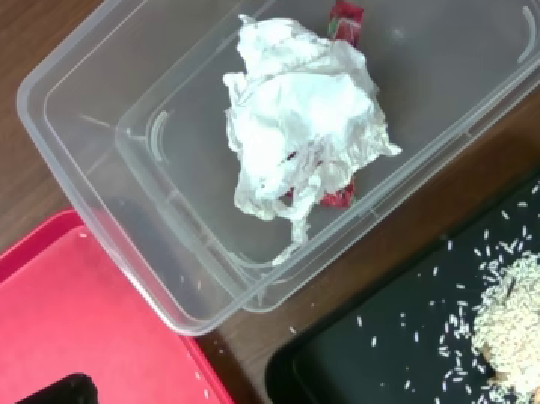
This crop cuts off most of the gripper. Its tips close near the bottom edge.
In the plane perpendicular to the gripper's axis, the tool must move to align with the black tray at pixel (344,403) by 8 mm right and 193 mm down.
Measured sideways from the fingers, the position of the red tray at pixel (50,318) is 225 mm left.
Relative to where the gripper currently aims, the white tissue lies 20 mm left and 3 mm up.
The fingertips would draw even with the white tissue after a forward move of 241 mm.
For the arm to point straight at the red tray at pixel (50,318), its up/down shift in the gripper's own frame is 161 mm down.
